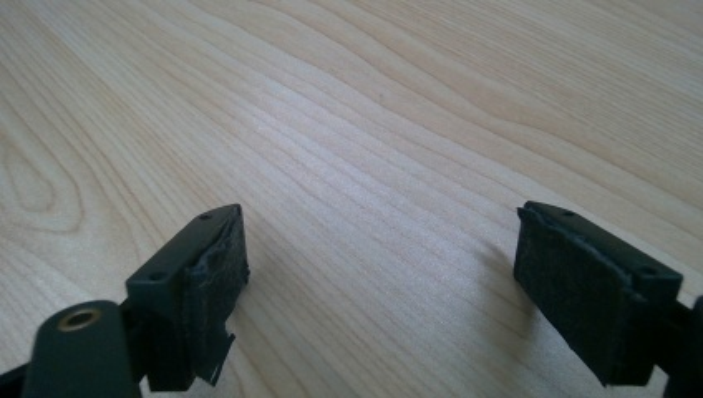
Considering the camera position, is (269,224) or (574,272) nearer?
(574,272)

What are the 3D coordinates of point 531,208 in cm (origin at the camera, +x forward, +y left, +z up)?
(8.6, -4.3, -0.2)

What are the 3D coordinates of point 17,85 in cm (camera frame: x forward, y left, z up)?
(13.8, 12.8, 4.4)

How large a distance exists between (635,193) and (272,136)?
0.123 m

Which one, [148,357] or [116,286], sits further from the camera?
[116,286]

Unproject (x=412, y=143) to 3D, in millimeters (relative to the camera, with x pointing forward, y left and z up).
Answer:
(126, -22, 20)

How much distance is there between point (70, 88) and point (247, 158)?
0.261ft

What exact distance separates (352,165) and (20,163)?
11.2cm

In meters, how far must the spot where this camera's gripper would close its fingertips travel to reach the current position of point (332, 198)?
0.017

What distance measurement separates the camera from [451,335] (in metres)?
0.095

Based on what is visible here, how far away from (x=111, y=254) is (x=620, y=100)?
0.185 m

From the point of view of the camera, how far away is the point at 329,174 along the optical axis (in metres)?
0.119

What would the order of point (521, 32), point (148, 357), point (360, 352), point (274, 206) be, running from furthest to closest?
point (521, 32) → point (274, 206) → point (360, 352) → point (148, 357)

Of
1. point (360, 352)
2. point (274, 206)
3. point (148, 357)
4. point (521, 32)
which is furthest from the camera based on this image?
point (521, 32)

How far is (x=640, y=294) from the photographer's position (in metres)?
0.058

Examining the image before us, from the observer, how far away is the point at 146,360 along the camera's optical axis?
6.0 centimetres

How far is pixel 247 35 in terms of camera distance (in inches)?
6.03

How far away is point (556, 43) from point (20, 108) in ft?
0.701

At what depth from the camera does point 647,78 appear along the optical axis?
0.143m

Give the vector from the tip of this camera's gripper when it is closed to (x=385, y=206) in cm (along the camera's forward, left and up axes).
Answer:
(0.1, -0.2, 0.6)

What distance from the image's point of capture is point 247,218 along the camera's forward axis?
112mm

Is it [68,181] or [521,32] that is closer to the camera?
[68,181]

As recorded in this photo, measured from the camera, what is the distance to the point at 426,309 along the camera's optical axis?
9.8 centimetres

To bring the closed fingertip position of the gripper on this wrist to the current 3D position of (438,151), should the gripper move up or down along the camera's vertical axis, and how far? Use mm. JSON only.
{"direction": "up", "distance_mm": 25}

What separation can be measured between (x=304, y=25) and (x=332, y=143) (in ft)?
0.218

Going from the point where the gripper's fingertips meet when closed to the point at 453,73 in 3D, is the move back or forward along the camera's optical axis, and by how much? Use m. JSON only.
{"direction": "forward", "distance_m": 0.031}

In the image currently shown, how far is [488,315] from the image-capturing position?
0.321 ft
